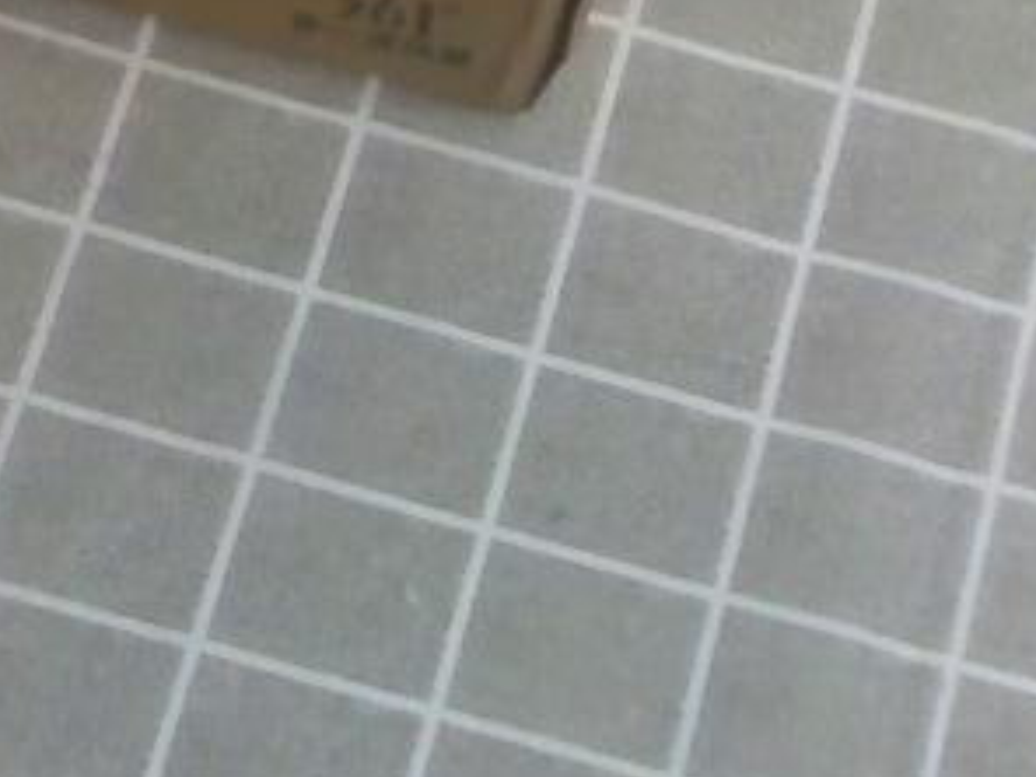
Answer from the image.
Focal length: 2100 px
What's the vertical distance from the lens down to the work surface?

39.4 centimetres

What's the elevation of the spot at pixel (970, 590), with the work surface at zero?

0.0 centimetres

